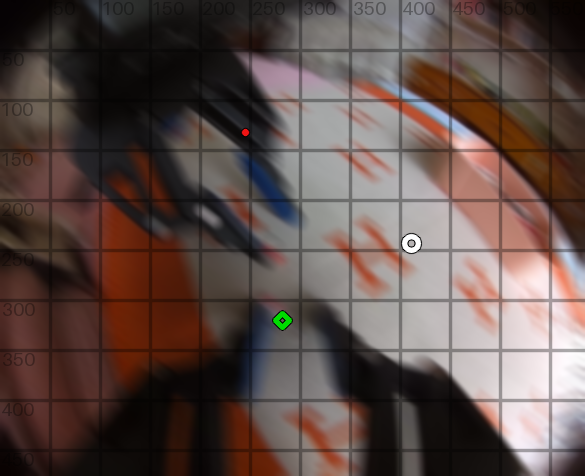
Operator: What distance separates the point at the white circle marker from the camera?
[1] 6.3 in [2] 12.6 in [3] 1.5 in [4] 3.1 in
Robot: [1]
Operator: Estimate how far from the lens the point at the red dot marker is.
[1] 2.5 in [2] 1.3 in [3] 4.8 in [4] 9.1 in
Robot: [3]
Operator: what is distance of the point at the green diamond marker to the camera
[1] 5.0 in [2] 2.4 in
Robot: [1]
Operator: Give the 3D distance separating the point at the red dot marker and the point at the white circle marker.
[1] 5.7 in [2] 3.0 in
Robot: [1]
